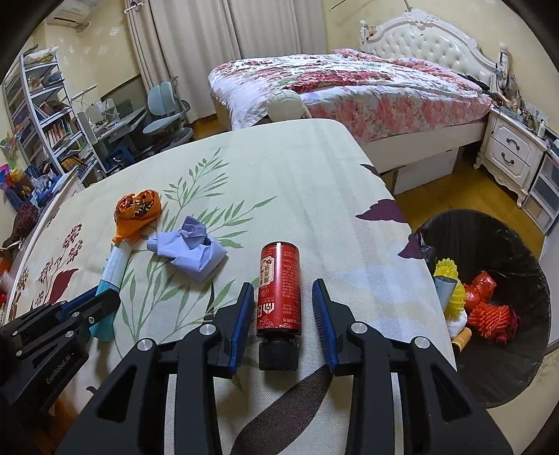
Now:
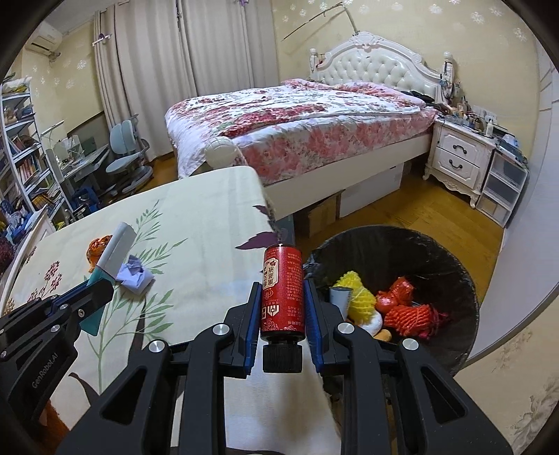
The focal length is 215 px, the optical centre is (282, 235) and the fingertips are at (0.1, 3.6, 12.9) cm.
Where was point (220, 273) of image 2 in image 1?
[340, 253]
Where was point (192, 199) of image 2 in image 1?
[269, 149]
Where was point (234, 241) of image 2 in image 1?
[349, 207]
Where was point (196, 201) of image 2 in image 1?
[277, 151]
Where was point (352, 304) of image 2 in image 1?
[450, 297]
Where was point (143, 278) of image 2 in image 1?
[210, 255]
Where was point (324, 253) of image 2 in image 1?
[428, 235]
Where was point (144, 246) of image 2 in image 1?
[204, 205]
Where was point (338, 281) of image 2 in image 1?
[435, 269]
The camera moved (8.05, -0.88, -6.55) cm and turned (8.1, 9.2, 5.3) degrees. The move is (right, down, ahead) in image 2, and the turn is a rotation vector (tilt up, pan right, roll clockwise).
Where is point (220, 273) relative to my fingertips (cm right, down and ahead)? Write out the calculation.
Match in image 1: (340, 253)
Lens distortion: small
Corrected for the turn = (340, 253) rotated by (-8.1, -9.2, -5.3) degrees = (308, 279)
Parallax in x = 308 − 220 = 88 px
Pixels from centre = 308 − 282 = 26 px
Depth = (focal length × move right − pixels from centre × move ahead) / parallax = (215 × 8.05 − 26 × (-6.55)) / 88 = (1730.75 − (-170.3)) / 88 = 1901.05 / 88 = 21.6 cm
Right of the camera ≈ -6.4 cm
Down from the camera ≈ 4.0 cm
Offset = (right, down, depth) − fingertips = (-6.4, 4.0, 21.6) − (0.1, 3.6, 12.9) = (-6.5, 0.4, 8.7) cm
Between the fingers? no
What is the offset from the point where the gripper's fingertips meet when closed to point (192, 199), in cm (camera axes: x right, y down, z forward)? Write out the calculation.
Match in image 1: (269, 149)
Lens distortion: too large to triangulate
Depth by eye ≈ 31.9 cm
Right of the camera ≈ -14.4 cm
Down from the camera ≈ -5.7 cm
Offset = (right, down, depth) − fingertips = (-14.4, -5.7, 31.9) − (0.1, 3.6, 12.9) = (-14.5, -9.3, 19.0) cm
Between the fingers? no
